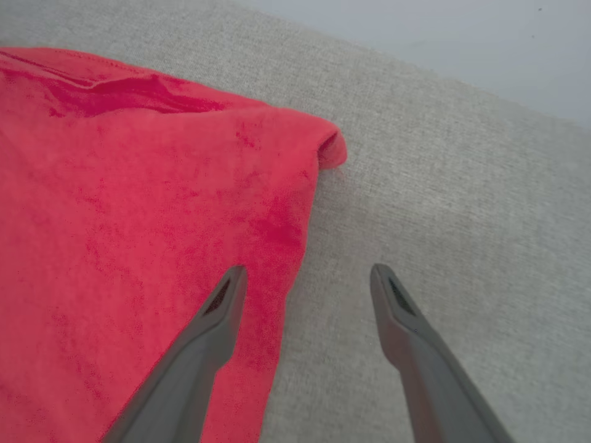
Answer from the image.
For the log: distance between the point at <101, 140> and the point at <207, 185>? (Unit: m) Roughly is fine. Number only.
0.06
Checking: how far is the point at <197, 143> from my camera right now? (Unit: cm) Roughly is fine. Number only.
16
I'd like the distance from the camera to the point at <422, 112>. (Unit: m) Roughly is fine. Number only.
0.17
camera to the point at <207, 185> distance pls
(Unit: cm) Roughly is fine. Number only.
16
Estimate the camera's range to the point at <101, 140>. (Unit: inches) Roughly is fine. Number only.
6
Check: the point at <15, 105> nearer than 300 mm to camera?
Yes.
